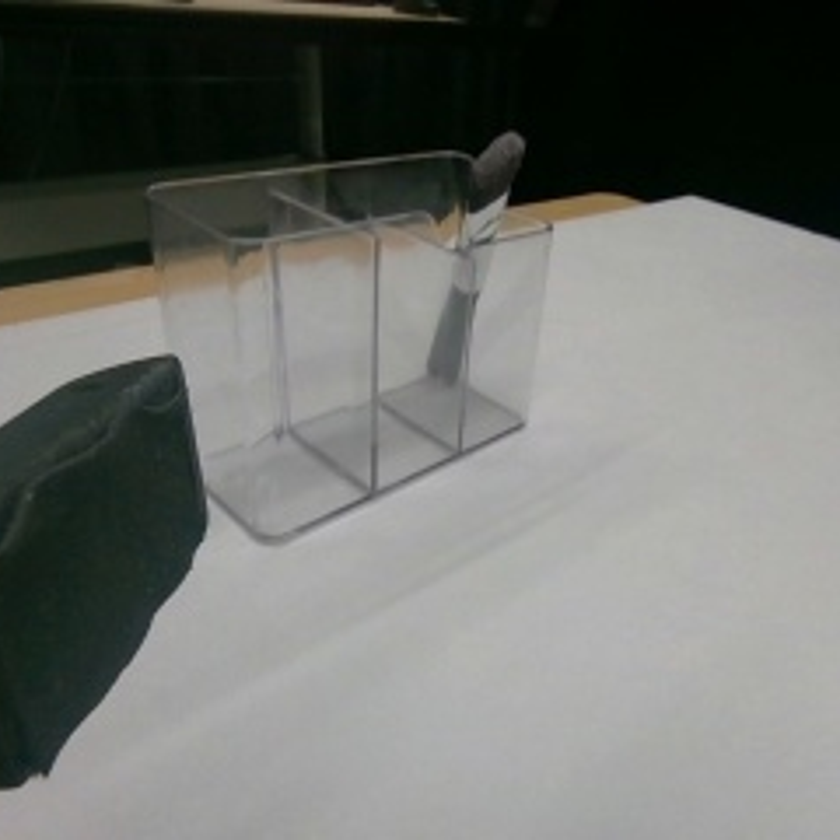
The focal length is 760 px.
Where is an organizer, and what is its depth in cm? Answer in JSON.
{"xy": [355, 323], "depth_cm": 23.0}
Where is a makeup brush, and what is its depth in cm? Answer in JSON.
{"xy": [481, 208], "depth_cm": 30.2}
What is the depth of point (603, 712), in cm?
20.2
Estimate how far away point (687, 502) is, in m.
0.291
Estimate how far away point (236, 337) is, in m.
0.216
